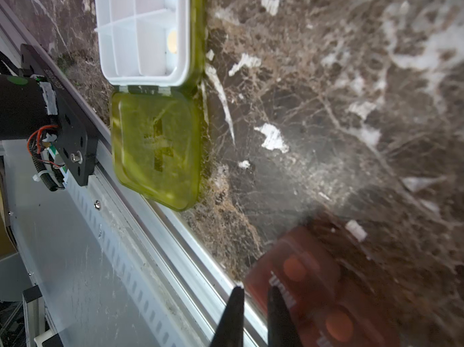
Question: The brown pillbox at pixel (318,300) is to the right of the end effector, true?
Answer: Yes

